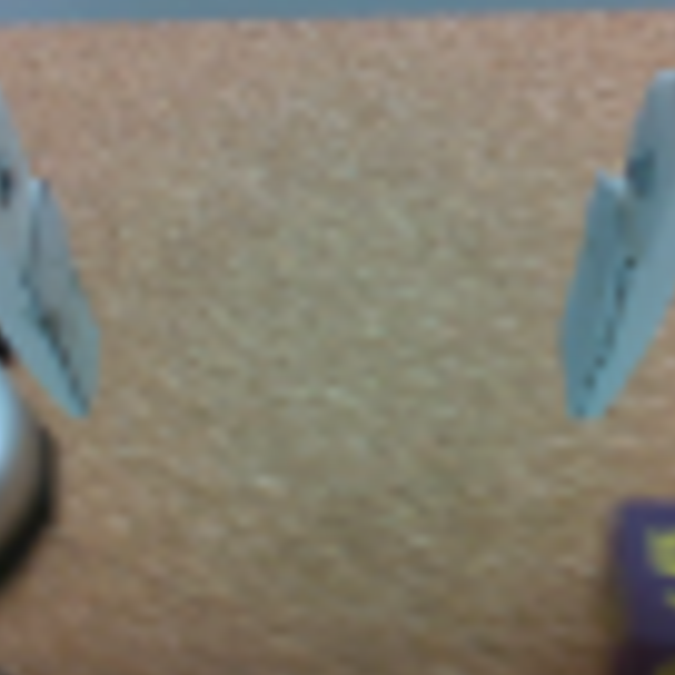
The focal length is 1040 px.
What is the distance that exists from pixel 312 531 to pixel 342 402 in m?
0.043

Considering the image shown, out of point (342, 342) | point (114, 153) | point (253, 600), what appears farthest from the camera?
point (114, 153)

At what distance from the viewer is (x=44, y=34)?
0.433m

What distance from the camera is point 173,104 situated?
40.1 centimetres

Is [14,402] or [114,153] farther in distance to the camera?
[114,153]

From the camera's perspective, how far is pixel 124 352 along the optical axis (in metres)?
0.326

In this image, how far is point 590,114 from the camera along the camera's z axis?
382mm

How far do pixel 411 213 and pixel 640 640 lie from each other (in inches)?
6.90

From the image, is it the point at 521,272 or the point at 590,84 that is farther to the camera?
the point at 590,84

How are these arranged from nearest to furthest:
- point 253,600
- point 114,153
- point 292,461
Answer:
point 253,600 < point 292,461 < point 114,153

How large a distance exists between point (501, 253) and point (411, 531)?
0.350 ft

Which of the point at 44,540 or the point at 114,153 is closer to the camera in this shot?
the point at 44,540

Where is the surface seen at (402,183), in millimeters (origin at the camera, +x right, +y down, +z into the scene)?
(23, -54, 366)

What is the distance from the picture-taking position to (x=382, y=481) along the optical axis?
0.291 m

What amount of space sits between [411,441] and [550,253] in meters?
0.086

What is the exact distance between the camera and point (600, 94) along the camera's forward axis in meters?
0.389

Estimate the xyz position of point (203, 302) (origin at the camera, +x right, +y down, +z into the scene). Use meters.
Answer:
(-0.043, -0.011, 0.337)

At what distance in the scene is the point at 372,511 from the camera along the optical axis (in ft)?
0.936

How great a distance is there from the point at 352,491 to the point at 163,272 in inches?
4.15

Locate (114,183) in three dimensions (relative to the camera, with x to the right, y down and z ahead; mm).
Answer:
(-79, -55, 375)

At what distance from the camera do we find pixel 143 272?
34.7cm

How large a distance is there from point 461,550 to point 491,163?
15.2 centimetres

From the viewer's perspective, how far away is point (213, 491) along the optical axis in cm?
29.3
